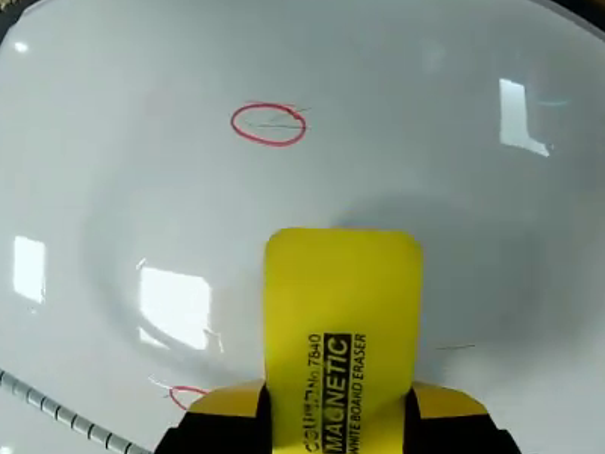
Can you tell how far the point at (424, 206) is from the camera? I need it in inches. Close to 5.8in.
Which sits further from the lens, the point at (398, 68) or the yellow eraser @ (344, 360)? The farther one is the point at (398, 68).
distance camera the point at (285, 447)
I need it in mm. Somewhere near 83mm.
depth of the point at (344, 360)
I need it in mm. Its depth is about 84mm.
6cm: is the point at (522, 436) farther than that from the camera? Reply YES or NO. YES
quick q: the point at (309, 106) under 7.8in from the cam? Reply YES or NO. YES
